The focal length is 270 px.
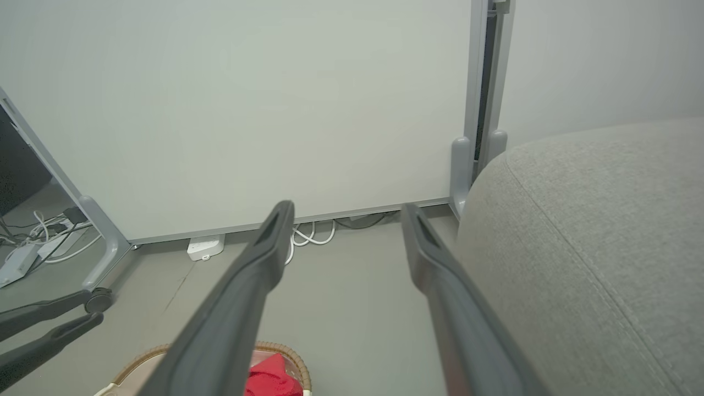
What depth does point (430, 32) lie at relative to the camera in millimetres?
479

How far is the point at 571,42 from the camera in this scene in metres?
0.488

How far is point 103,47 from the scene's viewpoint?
484 millimetres

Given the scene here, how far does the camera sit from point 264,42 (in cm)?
48.6

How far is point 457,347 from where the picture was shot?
2.36 inches

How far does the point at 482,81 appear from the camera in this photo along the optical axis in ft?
1.762

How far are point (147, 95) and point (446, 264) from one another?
67.5 cm

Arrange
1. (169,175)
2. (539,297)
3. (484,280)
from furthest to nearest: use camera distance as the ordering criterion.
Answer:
(169,175), (484,280), (539,297)

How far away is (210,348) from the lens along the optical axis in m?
0.056

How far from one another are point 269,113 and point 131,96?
0.283m

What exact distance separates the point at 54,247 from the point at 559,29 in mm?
1590

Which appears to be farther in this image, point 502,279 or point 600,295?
point 502,279

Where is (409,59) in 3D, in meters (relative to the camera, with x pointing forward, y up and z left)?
(0.505, 0.259, -0.113)

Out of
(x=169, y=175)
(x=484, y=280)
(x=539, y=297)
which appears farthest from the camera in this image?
(x=169, y=175)

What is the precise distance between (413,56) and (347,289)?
503mm

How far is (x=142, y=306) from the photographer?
66.1 cm

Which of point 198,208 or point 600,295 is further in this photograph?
point 198,208

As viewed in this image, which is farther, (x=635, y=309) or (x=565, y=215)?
(x=565, y=215)

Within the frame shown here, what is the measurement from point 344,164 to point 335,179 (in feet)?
0.143

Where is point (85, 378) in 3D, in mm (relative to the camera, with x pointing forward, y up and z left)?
(523, -380, 551)

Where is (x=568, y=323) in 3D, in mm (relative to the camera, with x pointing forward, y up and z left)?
(187, -92, -158)

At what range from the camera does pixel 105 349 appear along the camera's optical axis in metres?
0.574

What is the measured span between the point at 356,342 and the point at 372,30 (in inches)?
22.77
